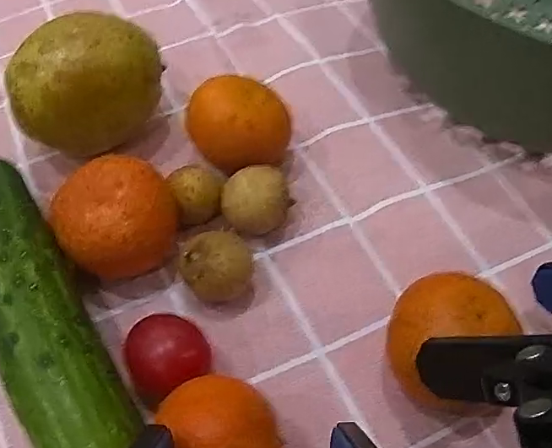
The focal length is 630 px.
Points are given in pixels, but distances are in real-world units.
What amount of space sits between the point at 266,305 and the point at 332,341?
0.027 m

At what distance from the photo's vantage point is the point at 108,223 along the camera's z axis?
20.7cm

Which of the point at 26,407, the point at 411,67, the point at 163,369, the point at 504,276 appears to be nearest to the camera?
the point at 26,407

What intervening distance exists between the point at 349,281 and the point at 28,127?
0.460 feet

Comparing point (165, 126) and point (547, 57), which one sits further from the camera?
point (165, 126)

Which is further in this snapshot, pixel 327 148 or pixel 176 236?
pixel 327 148

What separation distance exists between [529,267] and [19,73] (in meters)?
0.216

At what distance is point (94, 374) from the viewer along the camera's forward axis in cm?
17.5

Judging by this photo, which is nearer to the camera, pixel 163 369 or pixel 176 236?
pixel 163 369

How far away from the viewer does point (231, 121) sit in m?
0.238

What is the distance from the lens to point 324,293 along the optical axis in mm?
228

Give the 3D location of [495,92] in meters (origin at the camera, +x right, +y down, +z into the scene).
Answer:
(0.087, -0.053, 0.236)

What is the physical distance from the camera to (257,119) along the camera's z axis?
0.241m

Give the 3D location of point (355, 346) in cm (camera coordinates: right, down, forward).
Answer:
(2.8, 4.2, 21.5)

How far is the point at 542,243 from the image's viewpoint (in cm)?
24.5

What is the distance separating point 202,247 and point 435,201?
10.2cm

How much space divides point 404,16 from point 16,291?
179mm

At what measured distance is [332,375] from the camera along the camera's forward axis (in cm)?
20.8

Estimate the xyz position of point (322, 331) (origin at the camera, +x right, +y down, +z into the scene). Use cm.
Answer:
(1.6, 3.8, 21.9)

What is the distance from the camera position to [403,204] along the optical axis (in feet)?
0.834

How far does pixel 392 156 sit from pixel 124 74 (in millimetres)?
118

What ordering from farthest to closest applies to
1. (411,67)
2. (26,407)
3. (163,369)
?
(411,67), (163,369), (26,407)

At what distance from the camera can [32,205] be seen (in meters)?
0.218
